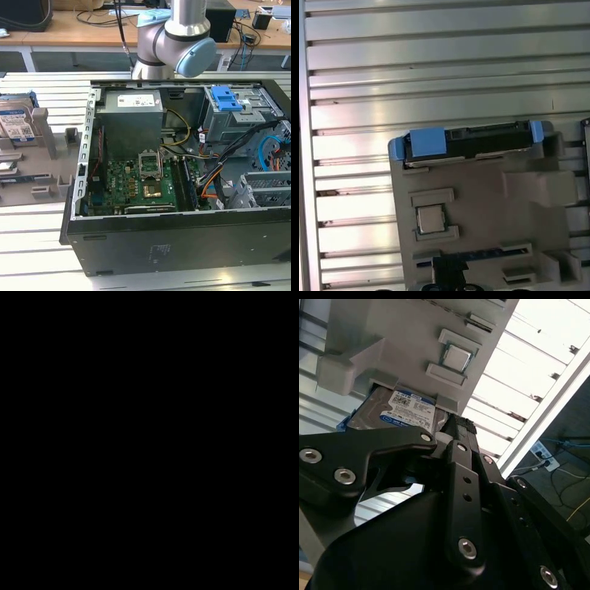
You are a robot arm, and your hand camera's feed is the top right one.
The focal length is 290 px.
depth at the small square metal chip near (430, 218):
353 millimetres
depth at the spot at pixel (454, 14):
397 millimetres
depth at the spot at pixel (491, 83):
392 millimetres
